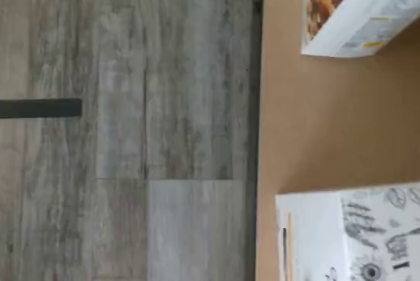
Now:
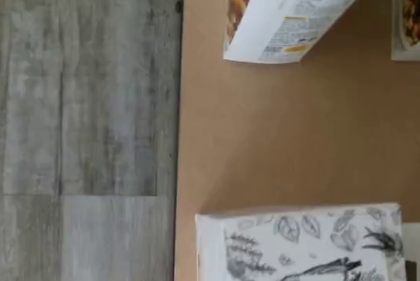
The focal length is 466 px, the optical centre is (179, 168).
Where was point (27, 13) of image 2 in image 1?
[114, 16]
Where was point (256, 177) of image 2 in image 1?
[332, 161]
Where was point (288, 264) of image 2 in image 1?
[396, 226]
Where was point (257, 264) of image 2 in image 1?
[370, 226]
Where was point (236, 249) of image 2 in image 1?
[352, 214]
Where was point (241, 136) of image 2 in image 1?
[317, 125]
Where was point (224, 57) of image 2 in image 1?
[302, 52]
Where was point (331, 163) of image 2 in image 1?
[402, 149]
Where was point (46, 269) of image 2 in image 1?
[135, 245]
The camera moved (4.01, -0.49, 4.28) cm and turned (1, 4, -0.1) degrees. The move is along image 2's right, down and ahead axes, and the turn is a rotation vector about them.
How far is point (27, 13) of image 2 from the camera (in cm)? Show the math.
Same point in image 1: (114, 16)
Lens distortion: small
Without the rotation = (114, 16) rotated by (-1, -4, 0.1) degrees = (81, 23)
Parallax in x = 81 − 27 = 54 px
Pixels from centre = 81 − 179 = -98 px
Depth = (focal length × move right − pixels from centre × move ahead) / parallax = (466 × 4.01 − (-98) × 4.28) / 54 = (1868.66 − (-419.44)) / 54 = 2288.1 / 54 = 42.4 cm
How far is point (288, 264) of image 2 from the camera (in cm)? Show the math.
Same point in image 1: (396, 226)
Lens distortion: small
Without the rotation = (396, 226) rotated by (-1, -4, 0.1) degrees = (358, 233)
Parallax in x = 358 − 288 = 70 px
Pixels from centre = 358 − 179 = 179 px
Depth = (focal length × move right − pixels from centre × move ahead) / parallax = (466 × 4.01 − 179 × 4.28) / 70 = (1868.66 − 766.12) / 70 = 1102.54 / 70 = 15.8 cm
